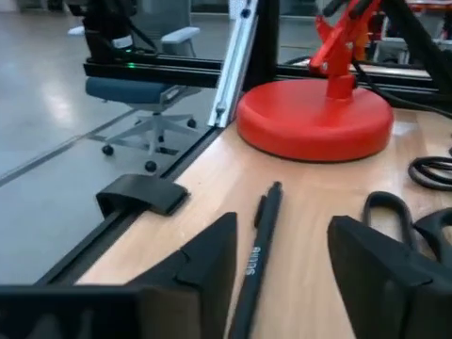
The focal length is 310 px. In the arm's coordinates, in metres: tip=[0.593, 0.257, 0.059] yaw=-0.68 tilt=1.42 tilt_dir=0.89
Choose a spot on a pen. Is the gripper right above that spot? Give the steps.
Pen: at (257, 253)
Where the gripper would land: (278, 318)
Gap right in the image ≈ -0.009 m
Gap up in the image ≈ 0.032 m
Image right, in the arm's axes = (cos(yaw), sin(yaw)) = (cos(-0.68), sin(-0.68)) = (0.778, -0.629)
Image up, in the arm's axes = (-sin(yaw), cos(yaw)) = (0.629, 0.778)
Move = gap right * image right + gap up * image up = -0.009 * (0.778, -0.629) + 0.032 * (0.629, 0.778) = (0.013, 0.031) m
Target = tip + move = (0.593, 0.257) + (0.013, 0.031) = (0.606, 0.288) m
Distance to move = sqrt(0.013^2 + 0.031^2) = 0.034 m
Lined up (within 0.02 m)? 0.034 >= 0.02, so no
